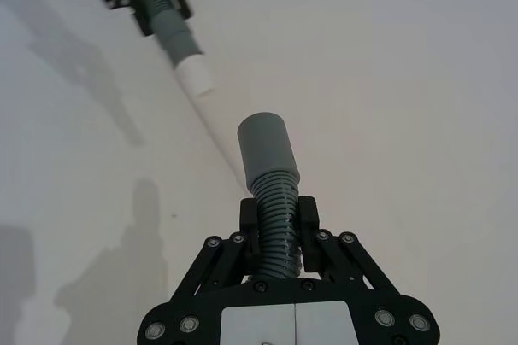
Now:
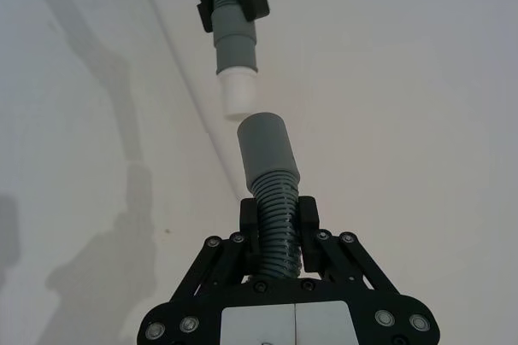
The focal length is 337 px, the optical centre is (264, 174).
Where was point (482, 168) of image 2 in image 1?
[451, 93]
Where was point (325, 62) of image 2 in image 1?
[278, 26]
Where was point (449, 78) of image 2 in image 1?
[400, 13]
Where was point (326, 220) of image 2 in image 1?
[315, 180]
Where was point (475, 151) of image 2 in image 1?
[441, 78]
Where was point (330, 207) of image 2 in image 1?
[316, 166]
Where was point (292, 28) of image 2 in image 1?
[238, 0]
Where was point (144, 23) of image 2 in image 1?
[90, 29]
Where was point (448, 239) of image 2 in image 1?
[433, 169]
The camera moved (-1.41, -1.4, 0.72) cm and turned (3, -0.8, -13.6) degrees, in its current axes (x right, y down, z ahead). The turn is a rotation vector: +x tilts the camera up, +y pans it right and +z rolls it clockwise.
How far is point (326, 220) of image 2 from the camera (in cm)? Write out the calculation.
In image 1: (315, 180)
Lens distortion: small
Corrected for the turn = (315, 180) rotated by (-3, 0.8, 13.6) degrees = (315, 210)
Parallax in x = 315 - 326 = -11 px
Pixels from centre = 315 - 264 = 51 px
Depth = (focal length * move right - pixels from centre * move ahead) / parallax = (337 * (-1.41) - 51 * 0.72) / (-11) = (-475.17 - 36.72) / (-11) = -511.89 / (-11) = 46.5 cm
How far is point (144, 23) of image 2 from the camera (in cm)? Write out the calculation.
In image 1: (90, 29)
Lens distortion: small
Corrected for the turn = (90, 29) rotated by (-3, 0.8, 13.6) degrees = (136, 15)
Parallax in x = 136 - 144 = -8 px, too small to triangulate
Estimated depth ~ 44.3 cm
